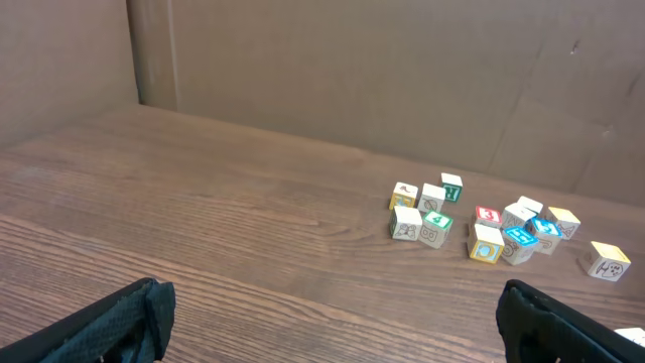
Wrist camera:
> Could you check if the spot at x=325, y=80 is closer to the camera than 1.1 meters?
(A) Yes (B) No
A
> Check the photo: how much farther is the spot at x=351, y=154 than the spot at x=566, y=221?
(A) 0.175 meters (B) 0.567 meters (C) 0.315 meters (D) 0.097 meters
A
> Which one is closer up, the spot at x=252, y=121 or the spot at x=495, y=246?
(A) the spot at x=495, y=246 (B) the spot at x=252, y=121
A
